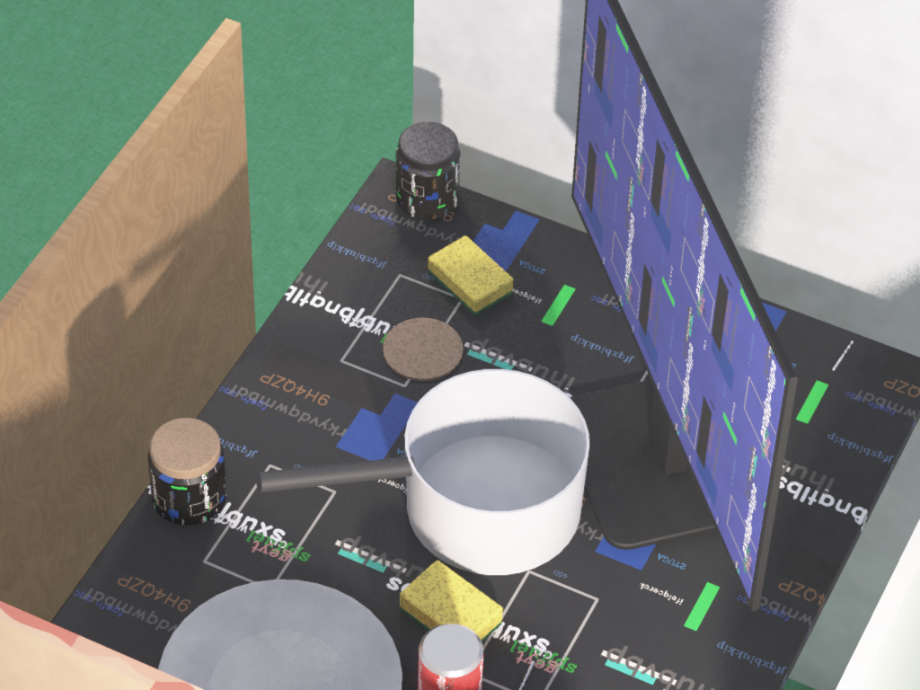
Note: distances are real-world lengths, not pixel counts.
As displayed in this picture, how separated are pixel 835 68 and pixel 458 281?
504mm

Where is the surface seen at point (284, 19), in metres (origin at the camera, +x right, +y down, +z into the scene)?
(-0.300, -0.556, 5.049)

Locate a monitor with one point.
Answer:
[680,323]

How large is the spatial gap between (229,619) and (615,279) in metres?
0.573

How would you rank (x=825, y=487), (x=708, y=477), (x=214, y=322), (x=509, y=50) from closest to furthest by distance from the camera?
1. (x=708, y=477)
2. (x=825, y=487)
3. (x=509, y=50)
4. (x=214, y=322)

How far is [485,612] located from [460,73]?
2.533ft

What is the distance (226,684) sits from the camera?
3120 millimetres

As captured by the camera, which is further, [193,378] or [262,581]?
[193,378]

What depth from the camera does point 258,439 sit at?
10.955ft

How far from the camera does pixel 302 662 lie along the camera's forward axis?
10.302 feet

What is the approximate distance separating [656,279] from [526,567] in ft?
1.151

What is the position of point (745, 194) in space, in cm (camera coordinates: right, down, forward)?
(34.1, -18.0, 353.7)

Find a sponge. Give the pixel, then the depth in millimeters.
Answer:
[470, 275], 3470 millimeters

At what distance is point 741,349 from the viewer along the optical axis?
9.476 ft

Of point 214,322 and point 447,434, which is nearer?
point 447,434

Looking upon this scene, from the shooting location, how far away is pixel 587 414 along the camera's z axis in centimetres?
336.0

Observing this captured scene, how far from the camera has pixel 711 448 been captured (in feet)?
10.056

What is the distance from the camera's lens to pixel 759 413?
287.4 cm

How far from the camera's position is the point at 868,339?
345.5 centimetres
